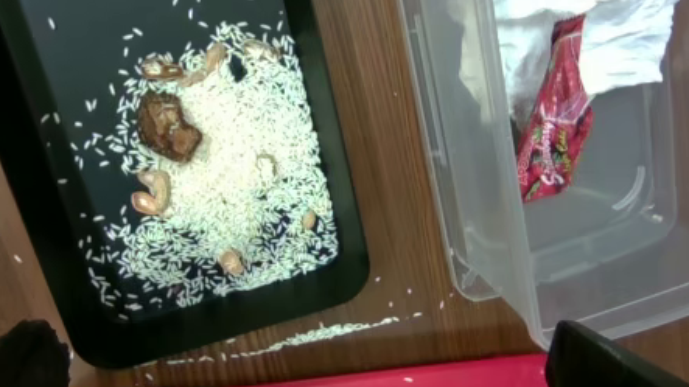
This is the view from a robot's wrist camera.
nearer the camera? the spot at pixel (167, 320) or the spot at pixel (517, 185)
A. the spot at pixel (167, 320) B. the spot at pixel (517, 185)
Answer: B.
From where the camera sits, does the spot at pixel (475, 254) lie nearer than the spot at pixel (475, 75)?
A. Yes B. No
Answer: B.
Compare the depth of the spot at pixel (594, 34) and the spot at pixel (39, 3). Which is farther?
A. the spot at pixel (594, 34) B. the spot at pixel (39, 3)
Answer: A.
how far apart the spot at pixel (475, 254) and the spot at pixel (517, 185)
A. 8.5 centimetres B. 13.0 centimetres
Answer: B.
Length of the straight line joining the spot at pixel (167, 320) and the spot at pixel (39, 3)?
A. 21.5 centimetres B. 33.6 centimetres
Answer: A.
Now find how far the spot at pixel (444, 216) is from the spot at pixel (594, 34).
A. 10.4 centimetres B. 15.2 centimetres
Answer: B.
